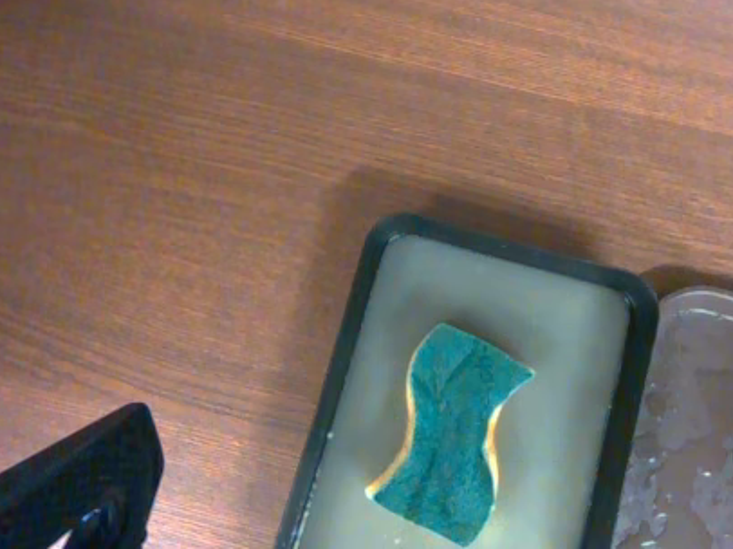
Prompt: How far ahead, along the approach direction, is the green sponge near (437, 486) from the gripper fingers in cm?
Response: Around 17.3 centimetres.

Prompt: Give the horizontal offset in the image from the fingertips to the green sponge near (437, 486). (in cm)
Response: 0.9 centimetres left.

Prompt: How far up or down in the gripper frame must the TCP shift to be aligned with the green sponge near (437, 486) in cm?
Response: 22.1 centimetres down.

